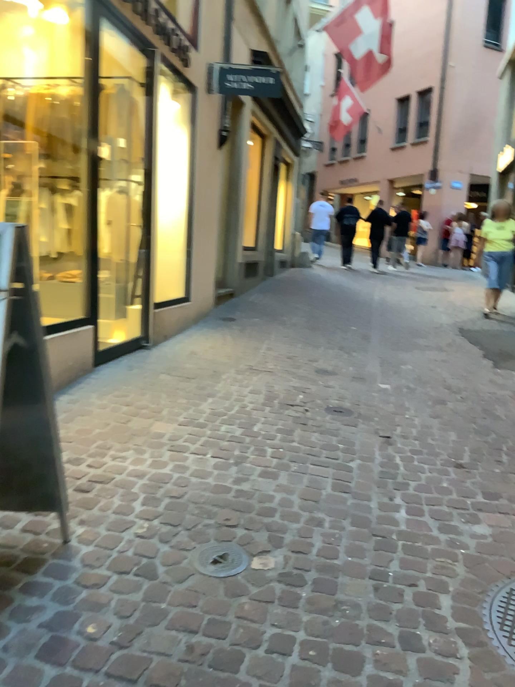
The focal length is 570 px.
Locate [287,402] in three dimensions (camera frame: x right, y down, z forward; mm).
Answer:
(200, 436, 3754)

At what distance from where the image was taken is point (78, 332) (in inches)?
150

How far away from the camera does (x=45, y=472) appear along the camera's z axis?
1963 millimetres

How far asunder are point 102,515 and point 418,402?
239 cm

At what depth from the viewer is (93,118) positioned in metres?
3.88

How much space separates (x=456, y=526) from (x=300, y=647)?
0.97 m

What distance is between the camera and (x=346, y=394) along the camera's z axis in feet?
13.2

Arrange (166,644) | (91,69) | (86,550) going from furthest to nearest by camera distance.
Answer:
(91,69) > (86,550) > (166,644)

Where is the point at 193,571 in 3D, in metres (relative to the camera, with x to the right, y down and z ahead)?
(-0.22, 0.82, 1.99)

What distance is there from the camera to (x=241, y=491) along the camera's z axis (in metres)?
2.57

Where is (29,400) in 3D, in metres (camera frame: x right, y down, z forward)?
(-0.74, 0.21, 1.86)

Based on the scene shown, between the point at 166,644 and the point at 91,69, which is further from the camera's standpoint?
the point at 91,69

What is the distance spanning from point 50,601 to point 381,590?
3.53 feet

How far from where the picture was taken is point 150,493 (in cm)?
248

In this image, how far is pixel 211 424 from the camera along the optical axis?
130 inches

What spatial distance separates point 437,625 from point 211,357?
10.3 ft

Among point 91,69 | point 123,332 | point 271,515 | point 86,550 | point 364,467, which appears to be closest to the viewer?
point 86,550

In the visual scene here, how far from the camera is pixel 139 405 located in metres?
3.49

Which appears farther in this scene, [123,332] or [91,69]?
[123,332]

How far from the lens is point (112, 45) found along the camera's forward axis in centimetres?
425

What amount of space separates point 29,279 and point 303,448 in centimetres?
182

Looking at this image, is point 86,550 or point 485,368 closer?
point 86,550

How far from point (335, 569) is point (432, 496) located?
0.76m
